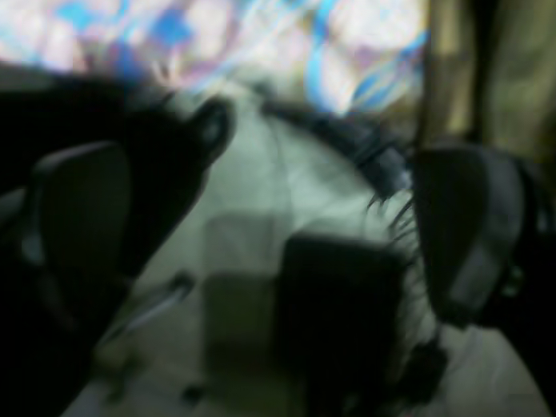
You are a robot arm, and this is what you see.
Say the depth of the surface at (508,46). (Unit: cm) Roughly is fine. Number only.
17
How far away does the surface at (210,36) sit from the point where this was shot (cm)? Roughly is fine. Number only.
18
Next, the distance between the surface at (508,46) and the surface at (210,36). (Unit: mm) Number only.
120
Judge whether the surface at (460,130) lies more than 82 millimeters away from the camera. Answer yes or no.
yes
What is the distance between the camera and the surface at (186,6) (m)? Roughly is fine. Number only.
0.18
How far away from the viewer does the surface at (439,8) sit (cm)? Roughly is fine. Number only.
16
